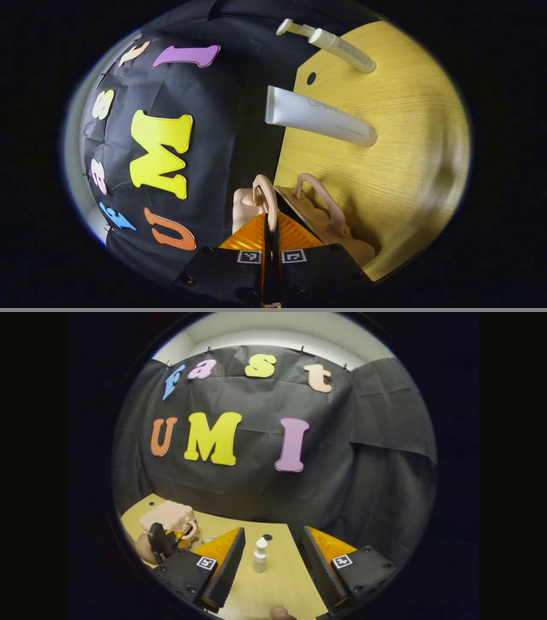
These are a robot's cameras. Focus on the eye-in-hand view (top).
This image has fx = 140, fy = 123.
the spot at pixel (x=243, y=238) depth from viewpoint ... 87 millimeters
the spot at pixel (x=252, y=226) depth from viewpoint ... 106 millimeters
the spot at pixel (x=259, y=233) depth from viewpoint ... 95 millimeters
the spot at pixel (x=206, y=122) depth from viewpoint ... 388 millimeters
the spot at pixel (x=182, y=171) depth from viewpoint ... 390 millimeters
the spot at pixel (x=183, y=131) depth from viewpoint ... 372 millimeters
